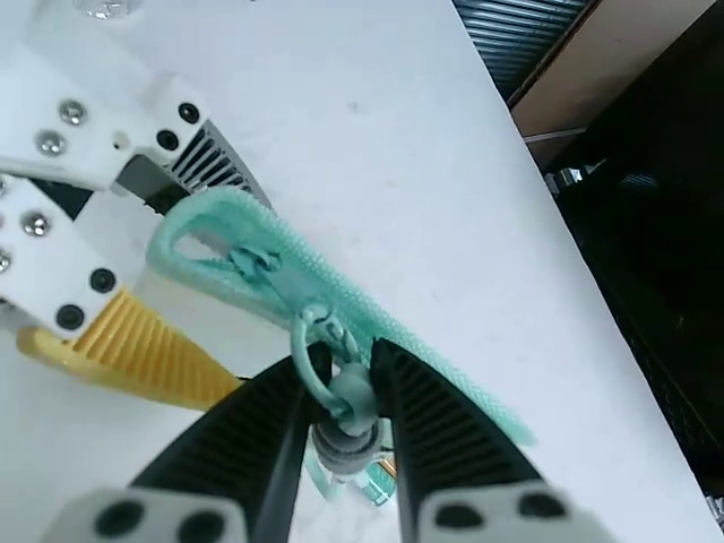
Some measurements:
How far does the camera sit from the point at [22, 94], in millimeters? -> 101 mm
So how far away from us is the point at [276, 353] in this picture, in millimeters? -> 329 mm
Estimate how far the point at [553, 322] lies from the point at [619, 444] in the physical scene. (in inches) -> 5 in
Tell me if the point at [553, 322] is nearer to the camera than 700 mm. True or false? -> true
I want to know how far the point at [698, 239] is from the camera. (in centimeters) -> 54 cm
